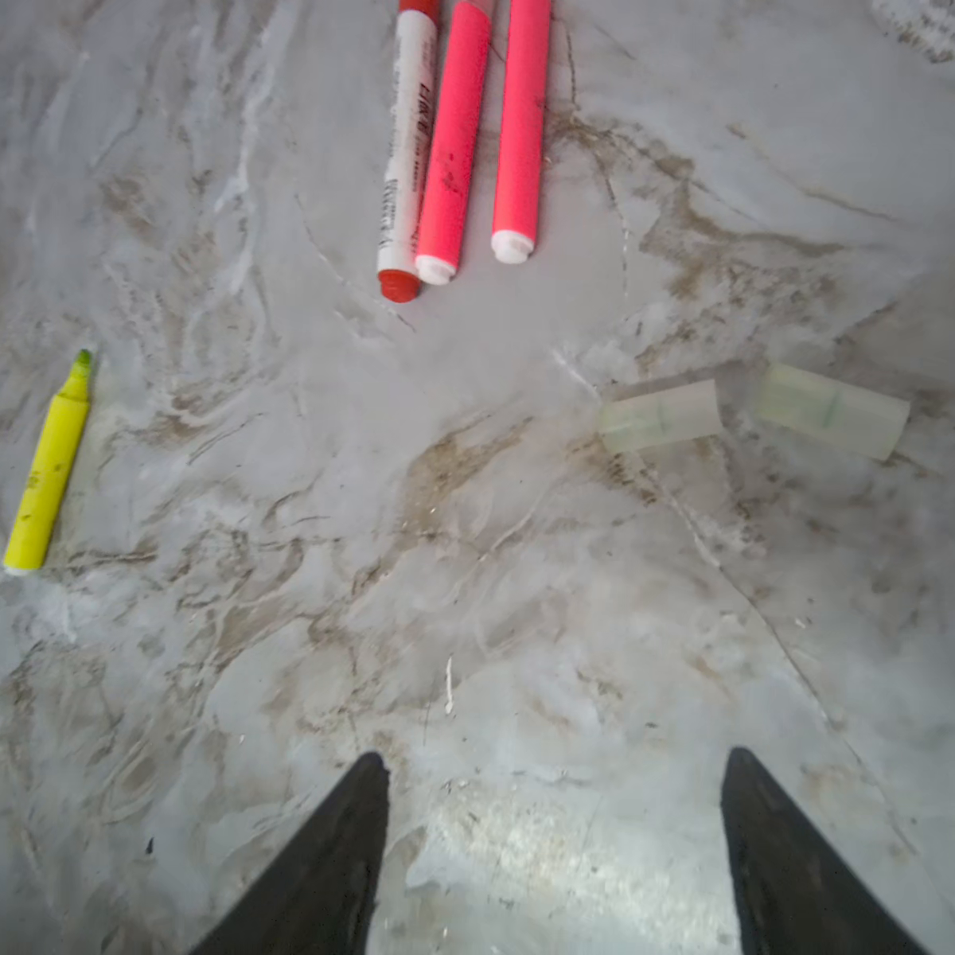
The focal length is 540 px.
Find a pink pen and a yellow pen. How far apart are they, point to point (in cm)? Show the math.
Pink pen: pixel (442, 224), depth ≈ 19.8 cm
Yellow pen: pixel (70, 406), depth ≈ 29.3 cm
Difference across the image ≈ 22.9 cm
Depth difference = 29.3 − 19.8 = 9.5 cm
Distance = √(difference across the image² + depth difference²) = √(22.9² + 9.5²) = 24.8 cm
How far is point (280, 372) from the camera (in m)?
0.244
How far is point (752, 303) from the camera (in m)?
0.164
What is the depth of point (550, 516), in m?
0.184
